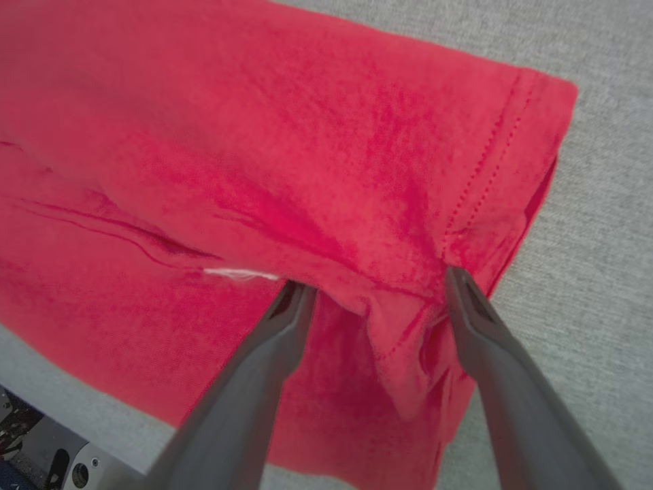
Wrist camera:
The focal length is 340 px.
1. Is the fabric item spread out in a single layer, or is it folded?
It is folded over on itself, with some creases.
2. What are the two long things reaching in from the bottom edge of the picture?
They are the two fingers of a gripper.
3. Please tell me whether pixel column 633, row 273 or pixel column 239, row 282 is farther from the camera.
pixel column 239, row 282
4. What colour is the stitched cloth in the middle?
The stitched cloth is a bright pinkish red.
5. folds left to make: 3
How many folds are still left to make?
There are 3 folds left to make.
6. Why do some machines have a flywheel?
A flywheel stores spinning energy and helps keep the machine's motion smooth.
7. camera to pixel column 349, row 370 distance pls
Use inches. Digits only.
4.6
